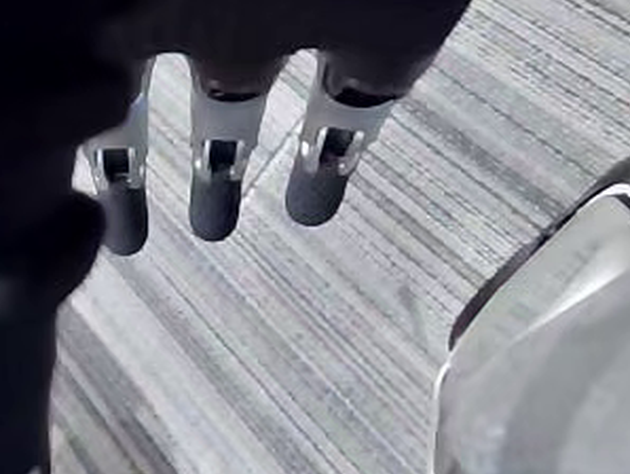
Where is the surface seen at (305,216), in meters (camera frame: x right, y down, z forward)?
(-0.003, -0.006, 0.194)

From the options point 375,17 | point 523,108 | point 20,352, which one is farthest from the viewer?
point 523,108

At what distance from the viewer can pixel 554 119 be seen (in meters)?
0.549

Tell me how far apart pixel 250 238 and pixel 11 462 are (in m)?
0.590

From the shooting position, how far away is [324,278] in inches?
24.03

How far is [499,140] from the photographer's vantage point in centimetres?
56.3

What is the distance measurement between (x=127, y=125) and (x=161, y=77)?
23.53 inches

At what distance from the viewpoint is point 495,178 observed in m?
0.562

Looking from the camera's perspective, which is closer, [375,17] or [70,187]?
[70,187]

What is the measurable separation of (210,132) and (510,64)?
463 mm

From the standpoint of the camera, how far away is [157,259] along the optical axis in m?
0.684

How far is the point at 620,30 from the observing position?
1.770 feet

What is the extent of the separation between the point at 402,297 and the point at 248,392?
7.05 inches

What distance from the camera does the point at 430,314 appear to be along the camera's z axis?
0.571 m

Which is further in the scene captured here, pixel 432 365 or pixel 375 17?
pixel 432 365

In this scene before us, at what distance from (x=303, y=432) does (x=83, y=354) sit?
0.291 m

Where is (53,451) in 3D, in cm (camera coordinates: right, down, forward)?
(-31.8, 26.6, 72.6)

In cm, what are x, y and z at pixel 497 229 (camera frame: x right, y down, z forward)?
(14.2, -0.4, 55.7)

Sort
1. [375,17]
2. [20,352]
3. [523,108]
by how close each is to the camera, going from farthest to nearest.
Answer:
[523,108] > [375,17] > [20,352]

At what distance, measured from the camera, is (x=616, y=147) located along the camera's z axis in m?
0.533

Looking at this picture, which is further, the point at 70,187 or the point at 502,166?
the point at 502,166

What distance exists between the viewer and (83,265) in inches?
2.29
